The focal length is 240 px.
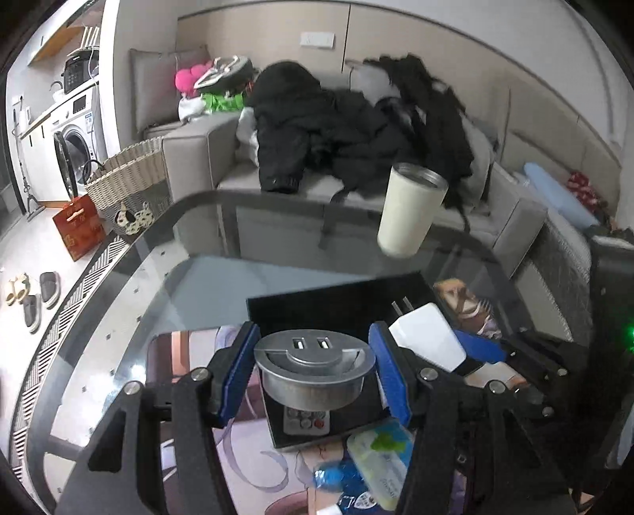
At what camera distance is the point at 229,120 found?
0.700 m

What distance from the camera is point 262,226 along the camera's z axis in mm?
417

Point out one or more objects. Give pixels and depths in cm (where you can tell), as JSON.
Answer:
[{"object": "glass table", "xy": [166, 277]}, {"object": "tissue pack", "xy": [377, 455], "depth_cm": 14.0}, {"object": "black box", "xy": [337, 305], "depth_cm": 22.3}, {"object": "round silver USB socket", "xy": [312, 370], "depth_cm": 10.2}, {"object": "cream tumbler", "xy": [410, 209], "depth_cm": 30.1}]

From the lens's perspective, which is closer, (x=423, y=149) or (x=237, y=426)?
(x=237, y=426)

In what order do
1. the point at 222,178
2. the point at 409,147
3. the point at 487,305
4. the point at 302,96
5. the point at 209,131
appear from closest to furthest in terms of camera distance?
1. the point at 487,305
2. the point at 209,131
3. the point at 409,147
4. the point at 222,178
5. the point at 302,96

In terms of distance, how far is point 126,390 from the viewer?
58 millimetres

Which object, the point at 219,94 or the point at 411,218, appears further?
the point at 219,94

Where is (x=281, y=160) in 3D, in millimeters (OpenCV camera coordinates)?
(-101, -309, 679)

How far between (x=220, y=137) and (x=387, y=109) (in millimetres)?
566

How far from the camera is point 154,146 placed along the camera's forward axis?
866mm

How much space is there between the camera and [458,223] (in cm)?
68.3

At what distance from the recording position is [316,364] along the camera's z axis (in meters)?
0.103

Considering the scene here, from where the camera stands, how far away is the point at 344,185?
0.731 m

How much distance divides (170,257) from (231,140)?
594mm

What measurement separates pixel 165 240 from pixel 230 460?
1.170ft

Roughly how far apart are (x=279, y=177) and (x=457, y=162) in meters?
0.539

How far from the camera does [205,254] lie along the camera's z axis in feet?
1.133

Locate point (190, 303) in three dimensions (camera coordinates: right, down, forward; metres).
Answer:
(-0.152, 0.049, 0.268)
